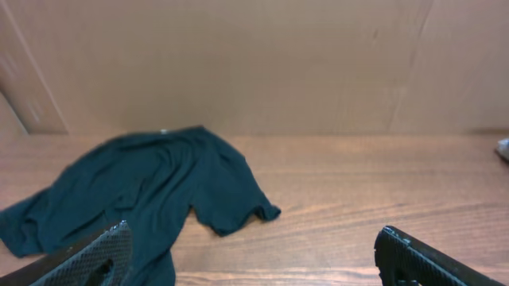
Q1. If the hand keeps moving straight where it points, how far until the fingertips are level with the black fabric seen at (153,175) in meters?
A1. 0.338 m

Q2. Should you shift left or right to be lined up with the black fabric seen at (153,175)?
A2. left

